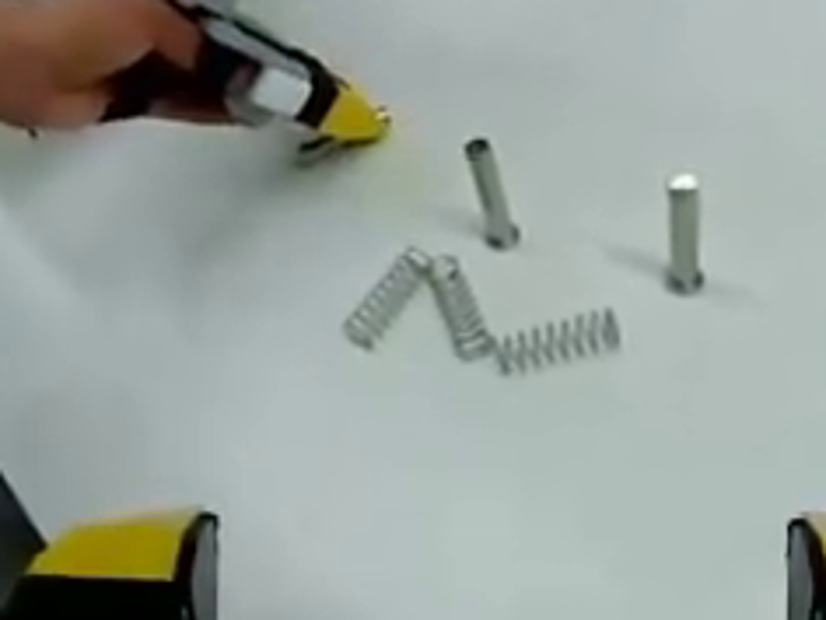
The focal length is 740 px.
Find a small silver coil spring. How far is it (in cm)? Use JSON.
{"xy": [593, 331], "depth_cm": 30.2}
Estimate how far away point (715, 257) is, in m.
0.320
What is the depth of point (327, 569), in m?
0.246
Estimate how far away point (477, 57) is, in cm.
48.7
